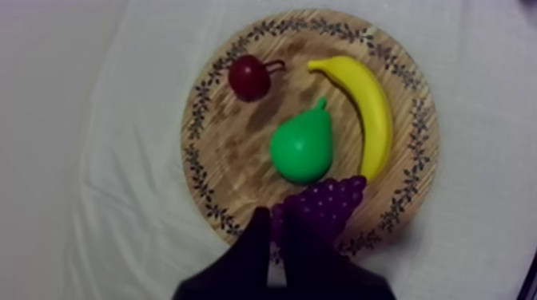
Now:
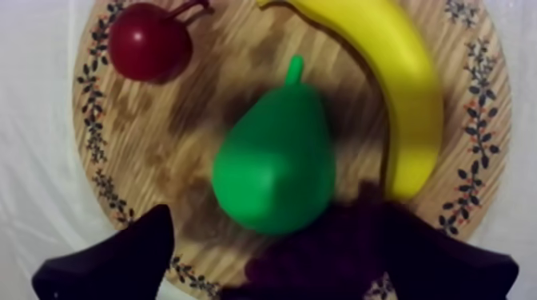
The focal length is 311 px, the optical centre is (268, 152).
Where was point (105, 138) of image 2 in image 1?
[203, 125]
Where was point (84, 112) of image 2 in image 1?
[194, 107]
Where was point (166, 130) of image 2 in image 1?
[244, 128]
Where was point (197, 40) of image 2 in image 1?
[274, 82]
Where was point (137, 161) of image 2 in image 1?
[220, 143]
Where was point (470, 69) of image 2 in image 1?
[413, 113]
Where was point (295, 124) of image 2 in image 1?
[315, 122]
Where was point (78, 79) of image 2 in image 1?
[196, 87]
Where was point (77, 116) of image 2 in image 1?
[188, 109]
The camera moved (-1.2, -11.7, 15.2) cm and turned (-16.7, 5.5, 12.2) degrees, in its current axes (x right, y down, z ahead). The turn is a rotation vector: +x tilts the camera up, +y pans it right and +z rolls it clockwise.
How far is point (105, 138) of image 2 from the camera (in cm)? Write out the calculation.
In image 1: (203, 125)
Lens distortion: too large to triangulate
Estimated depth ≈ 22.7 cm
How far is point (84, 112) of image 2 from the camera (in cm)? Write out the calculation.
In image 1: (194, 107)
Lens distortion: too large to triangulate
Estimated depth ≈ 22.3 cm
